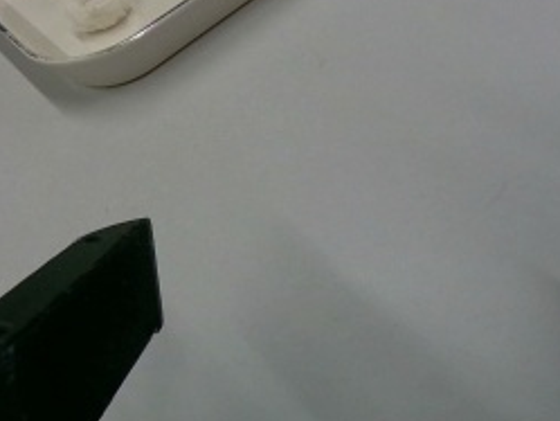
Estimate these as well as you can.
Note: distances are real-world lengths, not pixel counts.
How far is it from pixel 534,332 over to pixel 498,381? Answer in a sentence.
Answer:
The distance from pixel 534,332 to pixel 498,381 is 14 mm.
Which of pixel 66,48 and pixel 97,167 is at the front, depth-wise? Answer in a sentence.
Answer:
Between pixel 66,48 and pixel 97,167, the one more in the foreground is pixel 97,167.
Please report the distance between the lens and pixel 498,381. Answer in a sentence.
Answer:
Pixel 498,381 has a depth from the camera of 98 mm.
Work out how far pixel 165,50 is from the camera's viewpoint. Answer in a sentence.
Answer:
From the lens, pixel 165,50 is about 182 mm away.
In this photo, does pixel 235,318 lie less than 200 mm from the point the shot was taken from?
Answer:
Yes
Which of pixel 534,332 and pixel 100,401 is the camera farther from? Answer in a sentence.
Answer:
Of pixel 534,332 and pixel 100,401, the one sitting further away is pixel 534,332.
